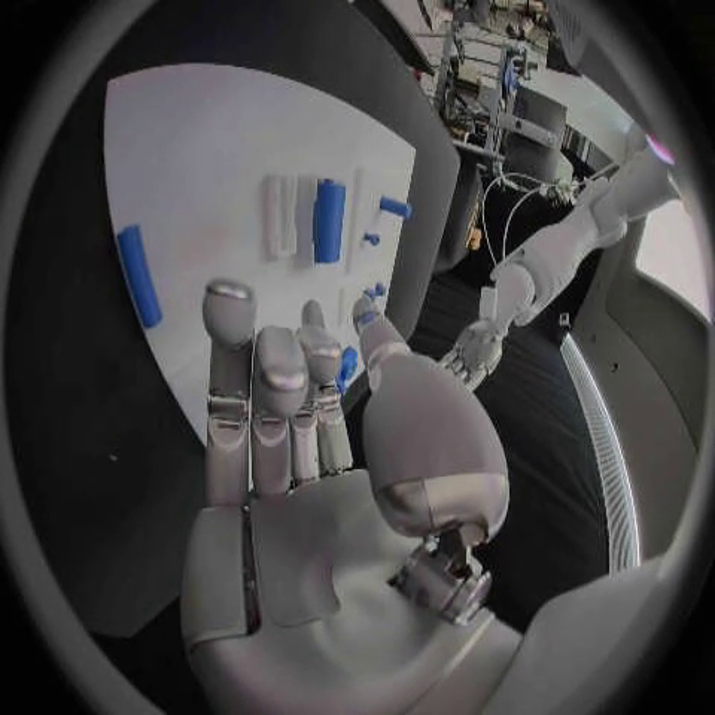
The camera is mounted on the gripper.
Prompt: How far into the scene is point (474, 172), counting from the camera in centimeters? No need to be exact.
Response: 96

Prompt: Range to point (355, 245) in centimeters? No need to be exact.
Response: 25

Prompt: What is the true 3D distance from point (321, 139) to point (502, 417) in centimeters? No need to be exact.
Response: 139

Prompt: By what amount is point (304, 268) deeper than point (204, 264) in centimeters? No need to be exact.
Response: 8

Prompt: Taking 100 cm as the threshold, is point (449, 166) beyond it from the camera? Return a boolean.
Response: False

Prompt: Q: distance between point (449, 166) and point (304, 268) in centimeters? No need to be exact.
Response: 52

